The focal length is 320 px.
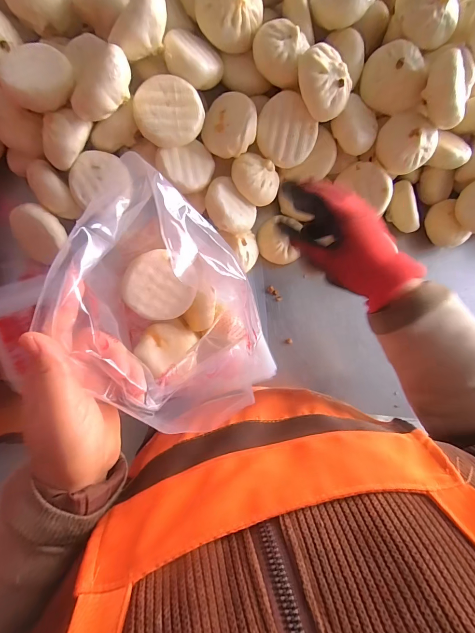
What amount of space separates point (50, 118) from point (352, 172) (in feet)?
1.25

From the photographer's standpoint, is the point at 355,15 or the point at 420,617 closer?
the point at 420,617

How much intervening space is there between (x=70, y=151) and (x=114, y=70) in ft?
0.34

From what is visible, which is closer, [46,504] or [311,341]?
[46,504]

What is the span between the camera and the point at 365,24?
409mm

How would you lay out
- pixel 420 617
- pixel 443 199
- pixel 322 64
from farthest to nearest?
pixel 443 199 > pixel 322 64 > pixel 420 617

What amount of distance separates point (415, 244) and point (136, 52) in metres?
0.50

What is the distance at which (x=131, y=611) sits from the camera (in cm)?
14.3

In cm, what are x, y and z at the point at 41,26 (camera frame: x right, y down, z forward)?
(-23.3, -34.5, 37.7)

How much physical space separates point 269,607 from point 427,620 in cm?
6.3

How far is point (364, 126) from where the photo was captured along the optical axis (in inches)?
16.16

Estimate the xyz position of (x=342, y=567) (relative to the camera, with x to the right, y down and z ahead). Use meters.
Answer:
(0.049, 0.116, 0.147)

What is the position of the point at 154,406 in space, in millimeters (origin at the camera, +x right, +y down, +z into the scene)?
(-64, 70, 246)

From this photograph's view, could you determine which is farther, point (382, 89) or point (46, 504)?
point (382, 89)

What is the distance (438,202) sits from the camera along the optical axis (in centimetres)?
49.9

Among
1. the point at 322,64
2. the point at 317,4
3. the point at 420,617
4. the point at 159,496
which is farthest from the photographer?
the point at 317,4

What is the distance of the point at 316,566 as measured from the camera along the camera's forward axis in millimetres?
149

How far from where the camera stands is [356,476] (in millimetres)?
178

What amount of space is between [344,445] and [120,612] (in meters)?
0.14

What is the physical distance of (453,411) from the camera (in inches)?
10.91

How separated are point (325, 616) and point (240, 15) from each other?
20.74 inches

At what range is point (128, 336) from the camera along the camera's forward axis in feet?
1.17

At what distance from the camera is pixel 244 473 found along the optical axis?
0.627ft
